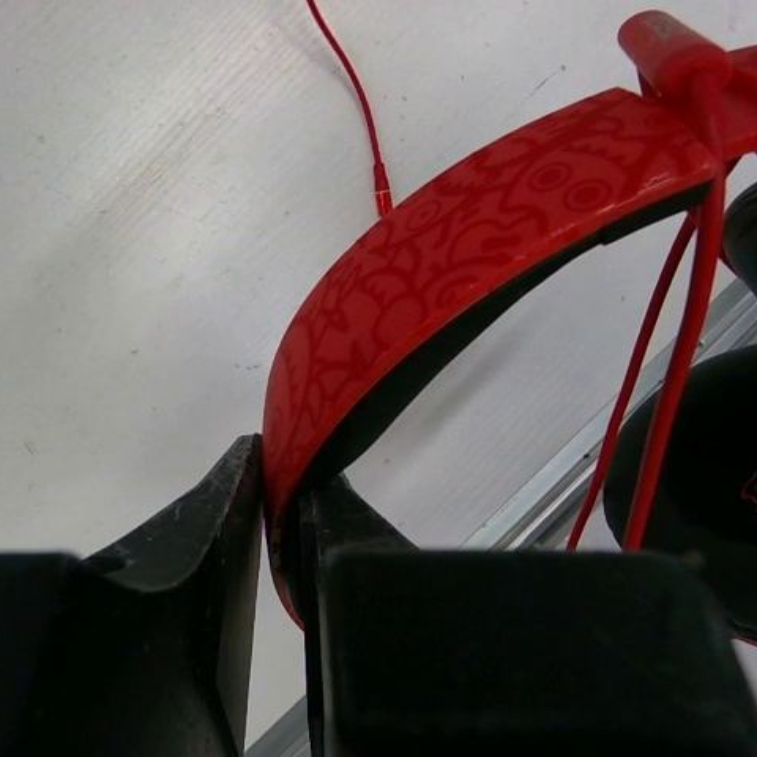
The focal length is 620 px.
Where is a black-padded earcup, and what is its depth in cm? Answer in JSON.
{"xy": [737, 508], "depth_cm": 16.2}
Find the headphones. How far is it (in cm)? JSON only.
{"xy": [619, 161], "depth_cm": 8.3}
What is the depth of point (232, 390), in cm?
30.4
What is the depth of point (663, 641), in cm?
3.1
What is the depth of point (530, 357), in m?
0.331
